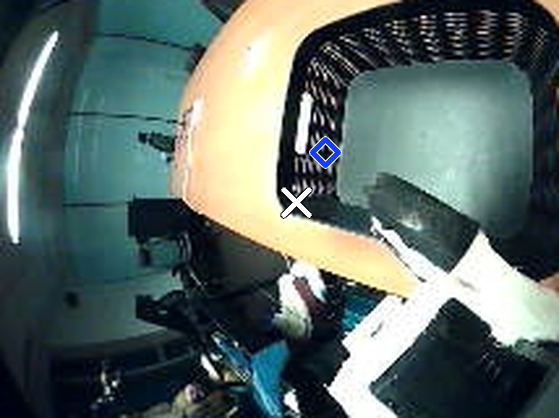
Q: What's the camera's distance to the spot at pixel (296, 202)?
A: 32.9 centimeters
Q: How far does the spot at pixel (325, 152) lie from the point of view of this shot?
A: 35.0 centimeters
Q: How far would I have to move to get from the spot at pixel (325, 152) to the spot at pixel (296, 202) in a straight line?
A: 11.2 centimeters
